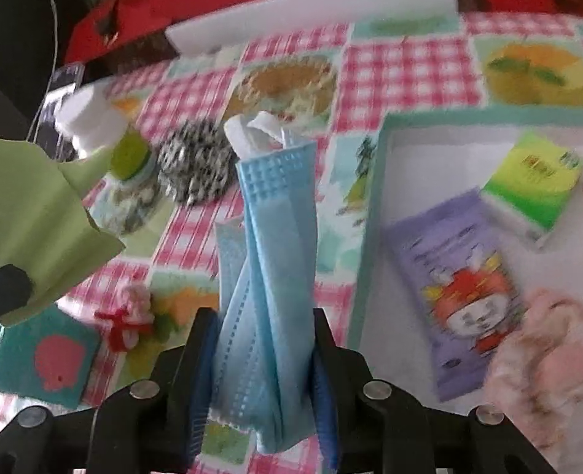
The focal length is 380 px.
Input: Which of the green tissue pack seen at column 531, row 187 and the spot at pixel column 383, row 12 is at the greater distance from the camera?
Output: the spot at pixel column 383, row 12
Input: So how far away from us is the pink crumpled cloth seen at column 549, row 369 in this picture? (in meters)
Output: 0.121 meters
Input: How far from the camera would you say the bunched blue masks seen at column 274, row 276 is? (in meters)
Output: 0.092 meters
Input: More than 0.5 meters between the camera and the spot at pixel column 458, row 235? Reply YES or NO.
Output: NO
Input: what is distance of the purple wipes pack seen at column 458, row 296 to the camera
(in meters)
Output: 0.173 meters
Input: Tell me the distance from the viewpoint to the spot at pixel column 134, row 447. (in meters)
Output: 0.060 meters
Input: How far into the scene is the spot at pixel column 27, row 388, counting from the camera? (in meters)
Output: 0.192 meters
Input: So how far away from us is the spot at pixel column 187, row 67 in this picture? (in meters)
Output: 0.430 meters
